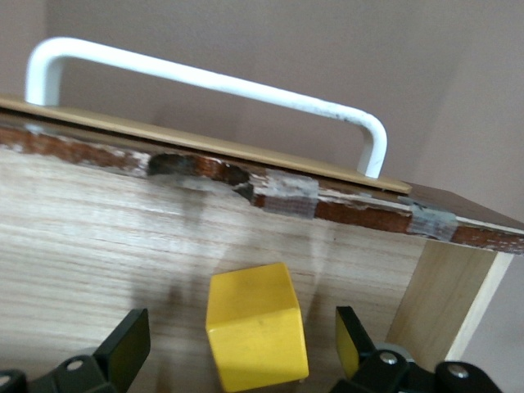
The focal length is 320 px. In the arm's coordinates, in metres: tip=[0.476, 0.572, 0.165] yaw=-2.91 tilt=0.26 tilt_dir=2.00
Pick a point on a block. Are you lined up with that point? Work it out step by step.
Block: at (255, 336)
Spot straight below the gripper: (243, 313)
Error right in the picture ~ 0.006 m
Error up in the picture ~ -0.010 m
Picture right, in the arm's axes = (cos(yaw), sin(yaw)) = (cos(-2.91), sin(-2.91)) = (-0.973, -0.230)
Picture up, in the arm's axes = (-sin(yaw), cos(yaw)) = (0.230, -0.973)
Move = error right * picture right + error up * picture up = 0.006 * (-0.973, -0.230) + (-0.010) * (0.230, -0.973) = (-0.008, 0.008) m
Goal = tip + move = (0.476, 0.572) + (-0.008, 0.008) = (0.468, 0.580) m
Length of the move = sqrt((-0.008)**2 + 0.008**2) = 0.011 m
Lined up (within 0.02 m)? 0.011 < 0.02, so yes
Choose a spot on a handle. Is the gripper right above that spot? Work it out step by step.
Handle: at (213, 78)
Spot straight below the gripper: (243, 313)
Error right in the picture ~ -0.009 m
Error up in the picture ~ 0.114 m
Picture right, in the arm's axes = (cos(yaw), sin(yaw)) = (cos(-2.91), sin(-2.91)) = (-0.973, -0.230)
Picture up, in the arm's axes = (-sin(yaw), cos(yaw)) = (0.230, -0.973)
Move = error right * picture right + error up * picture up = -0.009 * (-0.973, -0.230) + 0.114 * (0.230, -0.973) = (0.035, -0.109) m
Goal = tip + move = (0.476, 0.572) + (0.035, -0.109) = (0.511, 0.463) m
Length of the move = sqrt(0.035**2 + (-0.109)**2) = 0.114 m
Lined up (within 0.02 m)? 0.114 >= 0.02, so no
